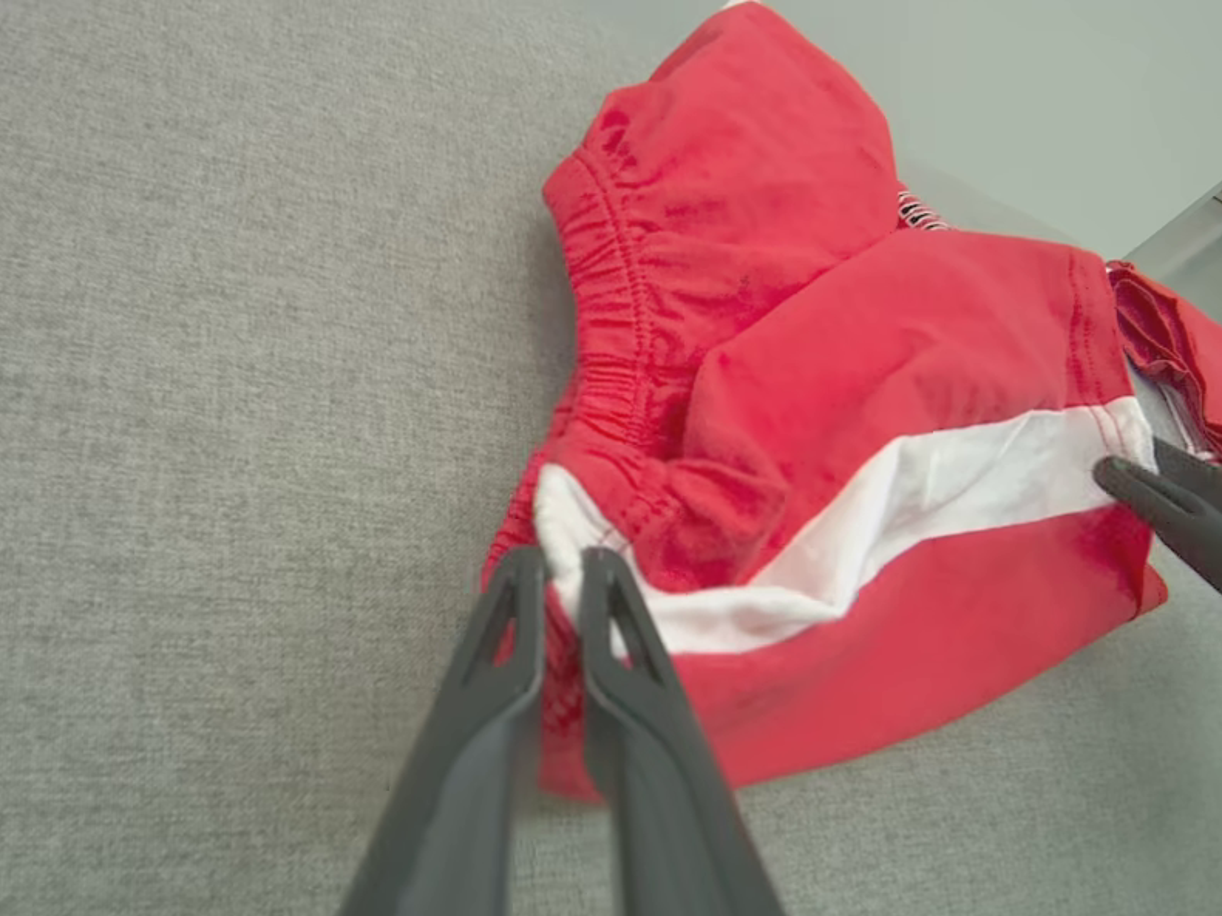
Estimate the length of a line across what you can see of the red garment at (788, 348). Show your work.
Actual span ≈ 20.5 cm
Endpoints: (645, 82), (980, 703)
Apparent span = √((980 - 645)² + (703 - 82)²) = 706 px
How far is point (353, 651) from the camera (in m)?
0.152
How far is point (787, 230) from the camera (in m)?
0.201
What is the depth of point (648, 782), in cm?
7.1
